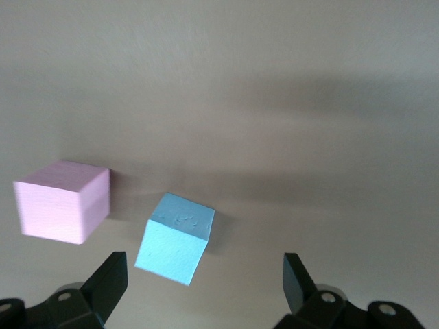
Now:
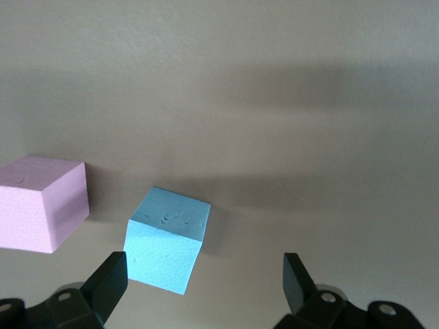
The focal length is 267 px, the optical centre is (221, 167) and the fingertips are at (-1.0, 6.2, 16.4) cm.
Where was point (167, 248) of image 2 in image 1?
[178, 245]
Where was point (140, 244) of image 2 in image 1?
[156, 240]
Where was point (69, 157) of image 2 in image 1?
[96, 163]
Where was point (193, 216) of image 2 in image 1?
[201, 219]
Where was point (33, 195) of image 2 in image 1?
[71, 195]
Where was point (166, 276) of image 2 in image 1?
[175, 268]
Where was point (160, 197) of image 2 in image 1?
[172, 201]
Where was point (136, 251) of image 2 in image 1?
[152, 246]
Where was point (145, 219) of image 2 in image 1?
[162, 220]
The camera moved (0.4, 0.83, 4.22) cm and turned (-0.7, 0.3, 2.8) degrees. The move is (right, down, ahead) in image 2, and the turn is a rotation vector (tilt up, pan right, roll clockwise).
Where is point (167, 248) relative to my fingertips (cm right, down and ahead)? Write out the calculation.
In image 1: (178, 245)
Lens distortion: small
Corrected for the turn = (178, 245) rotated by (0.7, -0.3, -2.8) degrees = (180, 244)
Shift in x = 180 - 167 = 13 px
Pixels from centre = 180 - 221 = -41 px
Depth = (focal length * move right - pixels from centre * move ahead) / shift = (267 * 0.4 - (-41) * 4.22) / 13 = (106.8 - (-173.02)) / 13 = 279.82 / 13 = 21.5 cm
Right of the camera = (x - centre x) * depth / focal length = (167 - 221) * 21.5 / 267 = -4.3 cm
Down from the camera = (y - centre y) * depth / focal length = (248 - 167) * 21.5 / 267 = 6.5 cm
Offset = (right, down, depth) - fingertips = (-4.3, 6.5, 21.5) - (-1.0, 6.2, 16.4) = (-3.3, 0.3, 5.1) cm
Between the fingers? no
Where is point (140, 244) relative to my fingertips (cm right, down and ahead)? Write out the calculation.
In image 1: (156, 240)
Lens distortion: small
Corrected for the turn = (156, 240) rotated by (0.7, -0.3, -2.8) degrees = (158, 240)
Shift in x = 158 - 140 = 18 px
Pixels from centre = 158 - 221 = -63 px
Depth = (focal length * move right - pixels from centre * move ahead) / shift = (267 * 0.4 - (-63) * 4.22) / 18 = (106.8 - (-265.86)) / 18 = 372.66 / 18 = 20.7 cm
Right of the camera = (x - centre x) * depth / focal length = (140 - 221) * 20.7 / 267 = -6.3 cm
Down from the camera = (y - centre y) * depth / focal length = (244 - 167) * 20.7 / 267 = 6.0 cm
Offset = (right, down, depth) - fingertips = (-6.3, 6.0, 20.7) - (-1.0, 6.2, 16.4) = (-5.3, -0.2, 4.3) cm
Between the fingers? no
